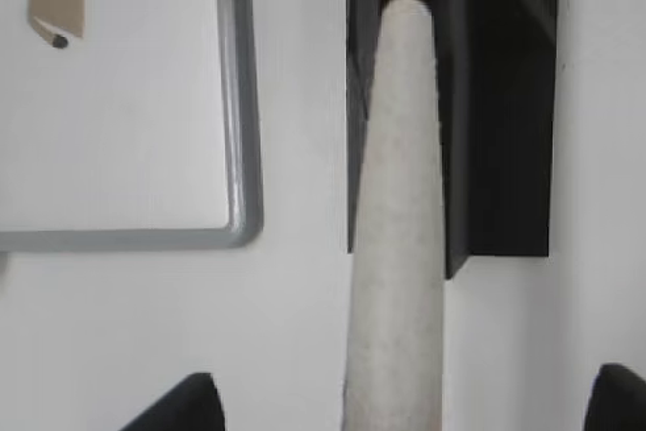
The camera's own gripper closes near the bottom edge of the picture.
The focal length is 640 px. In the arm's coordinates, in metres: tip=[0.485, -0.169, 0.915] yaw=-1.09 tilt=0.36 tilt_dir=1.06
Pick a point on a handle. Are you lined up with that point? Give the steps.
Handle: pixel (390, 324)
Going straight down, the gripper lands at: (407, 422)
Offset right in the picture ≈ -0.001 m
Offset up in the picture ≈ 0.021 m
Picture right, in the arm's axes = (cos(yaw), sin(yaw)) = (cos(-1.09), sin(-1.09)) = (0.462, -0.887)
Picture up, in the arm's axes = (-sin(yaw), cos(yaw)) = (0.887, 0.462)
Move = offset right · picture right + offset up · picture up = -0.001 · (0.462, -0.887) + 0.021 · (0.887, 0.462) = (0.018, 0.011) m
Target = tip + move = (0.485, -0.169) + (0.018, 0.011) = (0.503, -0.158) m
Length of the move = √(0.018² + 0.011²) = 0.021 m
Lined up (within 0.02 m)? 0.021 ≥ 0.02, so no
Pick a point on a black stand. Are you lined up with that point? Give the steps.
Black stand: pixel (497, 125)
Going straight down, the gripper lands at: (407, 422)
Offset right in the picture ≈ 0.010 m
Offset up in the picture ≈ 0.069 m
Picture right, in the arm's axes = (cos(yaw), sin(yaw)) = (cos(-1.09), sin(-1.09)) = (0.462, -0.887)
Picture up, in the arm's axes = (-sin(yaw), cos(yaw)) = (0.887, 0.462)
Move = offset right · picture right + offset up · picture up = 0.010 · (0.462, -0.887) + 0.069 · (0.887, 0.462) = (0.066, 0.023) m
Target = tip + move = (0.485, -0.169) + (0.066, 0.023) = (0.551, -0.146) m
Length of the move = √(0.066² + 0.023²) = 0.070 m
Lined up (within 0.02 m)? 0.070 ≥ 0.02, so no
